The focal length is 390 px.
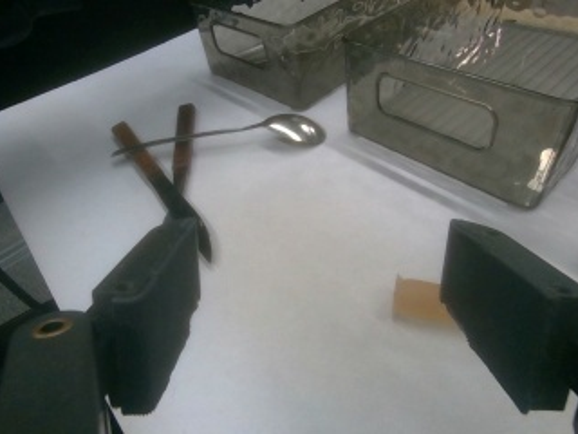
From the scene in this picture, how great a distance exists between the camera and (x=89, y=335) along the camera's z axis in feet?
0.207

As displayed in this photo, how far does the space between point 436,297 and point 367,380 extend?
0.053 meters

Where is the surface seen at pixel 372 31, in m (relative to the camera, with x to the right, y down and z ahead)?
(0.062, -0.138, 0.292)

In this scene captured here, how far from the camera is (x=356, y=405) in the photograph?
178 mm

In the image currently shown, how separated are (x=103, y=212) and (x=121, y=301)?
254 mm

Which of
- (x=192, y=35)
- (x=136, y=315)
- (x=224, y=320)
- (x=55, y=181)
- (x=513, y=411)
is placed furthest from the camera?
(x=192, y=35)

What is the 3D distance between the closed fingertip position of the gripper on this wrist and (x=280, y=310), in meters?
0.115

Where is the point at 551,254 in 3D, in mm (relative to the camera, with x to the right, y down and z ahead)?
(147, 21, 220)

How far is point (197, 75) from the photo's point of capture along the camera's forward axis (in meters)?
0.434

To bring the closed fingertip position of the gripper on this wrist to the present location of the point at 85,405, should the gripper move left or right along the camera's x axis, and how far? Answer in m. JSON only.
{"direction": "left", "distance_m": 0.034}

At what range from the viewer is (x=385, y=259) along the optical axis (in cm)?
23.2

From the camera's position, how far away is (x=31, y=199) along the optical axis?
0.318 meters

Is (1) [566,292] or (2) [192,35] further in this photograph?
(2) [192,35]

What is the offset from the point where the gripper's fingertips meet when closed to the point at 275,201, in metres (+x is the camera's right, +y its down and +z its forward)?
(-0.017, -0.018, 0.167)

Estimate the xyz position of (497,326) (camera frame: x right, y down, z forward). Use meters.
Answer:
(0.043, 0.022, 0.080)

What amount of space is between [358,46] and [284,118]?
91 millimetres

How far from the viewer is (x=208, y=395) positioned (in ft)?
0.623

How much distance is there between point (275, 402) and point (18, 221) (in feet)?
0.820

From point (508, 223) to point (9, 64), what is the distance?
1241 millimetres

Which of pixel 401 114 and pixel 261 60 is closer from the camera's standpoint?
pixel 401 114

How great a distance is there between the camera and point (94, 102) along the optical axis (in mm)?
420

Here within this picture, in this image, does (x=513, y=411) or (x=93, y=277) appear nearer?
(x=513, y=411)

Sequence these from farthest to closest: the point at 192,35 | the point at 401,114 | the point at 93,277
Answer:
the point at 192,35, the point at 401,114, the point at 93,277

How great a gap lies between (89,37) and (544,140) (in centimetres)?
118.6

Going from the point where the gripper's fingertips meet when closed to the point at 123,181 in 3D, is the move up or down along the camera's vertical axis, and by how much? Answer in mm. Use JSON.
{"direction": "up", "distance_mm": 35}

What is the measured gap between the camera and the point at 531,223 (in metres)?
0.236

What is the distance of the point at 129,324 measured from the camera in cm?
6.7
